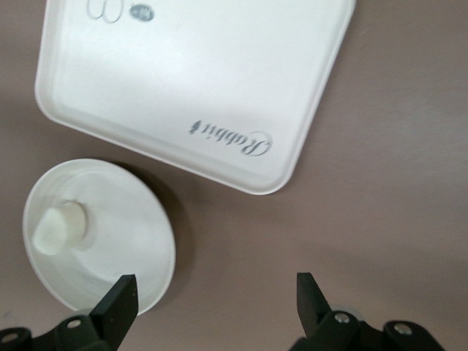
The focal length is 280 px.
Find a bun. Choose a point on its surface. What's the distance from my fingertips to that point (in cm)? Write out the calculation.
Where the fingertips would meet: at (217, 279), depth ≈ 16.4 cm
Bun: at (60, 228), depth ≈ 31.3 cm
Ahead = object depth − fingertip depth = 31.3 − 16.4 = 14.9 cm
Right of the fingertips ≈ -18.5 cm
Down from the fingertips ≈ -0.2 cm
Straight-line distance = √(ahead² + right² + down²) = √(14.9² + (-18.5)² + (-0.2)²) = 23.8 cm
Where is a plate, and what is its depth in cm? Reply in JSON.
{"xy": [124, 219], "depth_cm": 33.7}
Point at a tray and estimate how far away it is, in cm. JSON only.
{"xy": [197, 80], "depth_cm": 29.5}
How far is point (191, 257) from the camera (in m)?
0.33
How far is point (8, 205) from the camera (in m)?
0.38
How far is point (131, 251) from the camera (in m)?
0.34
